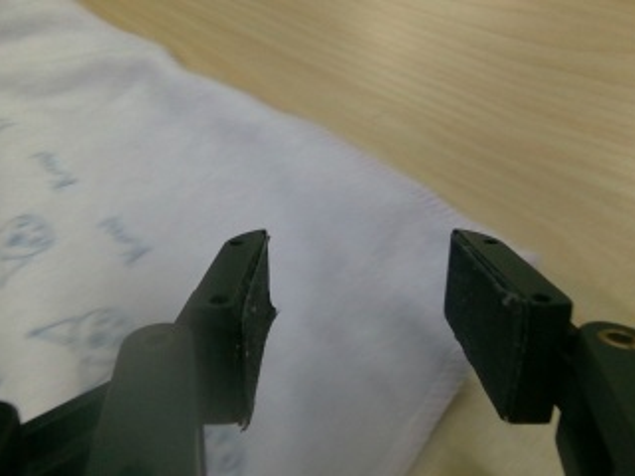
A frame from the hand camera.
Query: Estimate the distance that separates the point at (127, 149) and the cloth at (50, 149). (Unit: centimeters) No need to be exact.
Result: Around 4 centimeters
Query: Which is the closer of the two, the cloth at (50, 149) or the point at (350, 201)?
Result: The point at (350, 201)
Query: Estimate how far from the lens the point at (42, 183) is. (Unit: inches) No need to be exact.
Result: Around 7 inches
